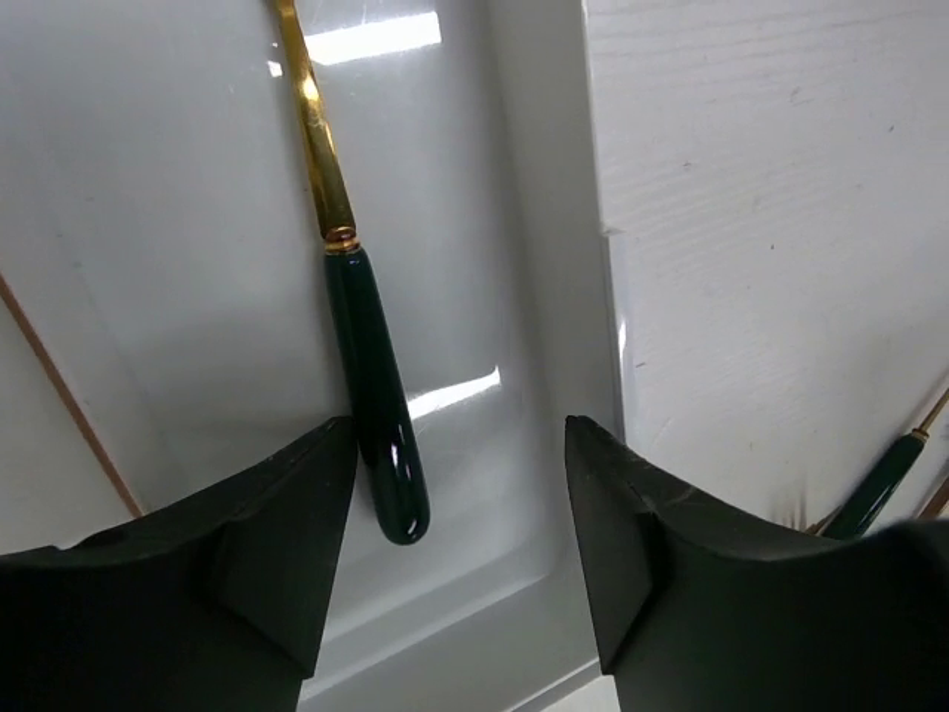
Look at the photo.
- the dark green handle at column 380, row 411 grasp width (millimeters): 13
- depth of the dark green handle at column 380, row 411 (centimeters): 14.2
